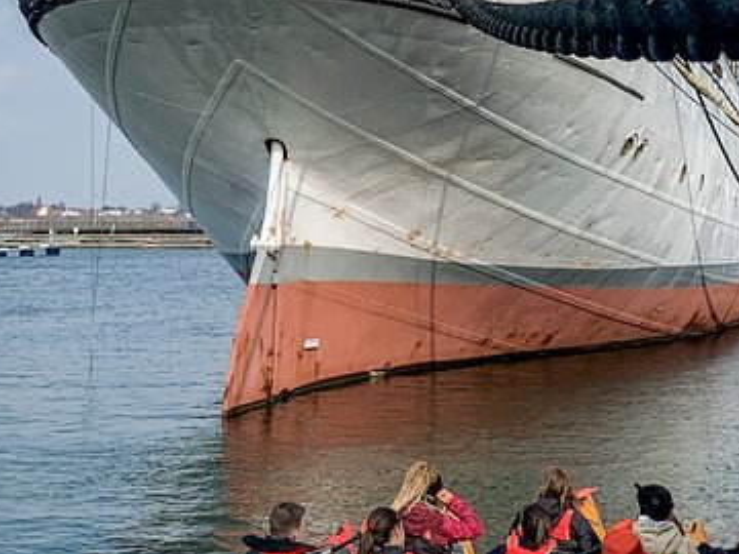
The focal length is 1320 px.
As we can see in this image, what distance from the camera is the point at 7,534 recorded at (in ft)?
42.6

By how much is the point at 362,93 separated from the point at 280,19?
1591 millimetres

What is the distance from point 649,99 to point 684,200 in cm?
364

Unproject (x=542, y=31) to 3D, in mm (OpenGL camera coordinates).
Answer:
(871, 1231, -6610)

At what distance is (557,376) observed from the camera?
2111 centimetres

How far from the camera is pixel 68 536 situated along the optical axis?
12851 millimetres

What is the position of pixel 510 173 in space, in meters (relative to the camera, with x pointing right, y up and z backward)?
(2.03, 1.49, -18.97)

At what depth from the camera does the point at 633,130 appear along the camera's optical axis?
2066cm

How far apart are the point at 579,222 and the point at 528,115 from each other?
2.85 m

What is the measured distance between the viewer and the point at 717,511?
43.7ft

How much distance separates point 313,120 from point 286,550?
9714mm

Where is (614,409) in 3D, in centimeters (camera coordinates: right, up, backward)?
(355, -192, -1901)

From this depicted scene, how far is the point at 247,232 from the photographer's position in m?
20.0

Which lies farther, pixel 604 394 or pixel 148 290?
pixel 148 290

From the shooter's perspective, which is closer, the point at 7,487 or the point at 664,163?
the point at 7,487

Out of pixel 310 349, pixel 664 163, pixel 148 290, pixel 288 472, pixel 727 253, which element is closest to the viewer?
pixel 288 472

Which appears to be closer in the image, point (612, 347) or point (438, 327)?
point (438, 327)

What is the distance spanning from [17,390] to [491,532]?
44.9 ft

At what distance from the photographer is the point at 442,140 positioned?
1809cm

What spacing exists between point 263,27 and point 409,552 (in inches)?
370

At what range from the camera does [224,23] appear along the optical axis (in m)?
16.4

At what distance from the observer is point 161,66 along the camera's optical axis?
17398 millimetres

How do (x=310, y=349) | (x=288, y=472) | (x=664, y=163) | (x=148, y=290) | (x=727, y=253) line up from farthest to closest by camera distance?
(x=148, y=290) → (x=727, y=253) → (x=664, y=163) → (x=310, y=349) → (x=288, y=472)
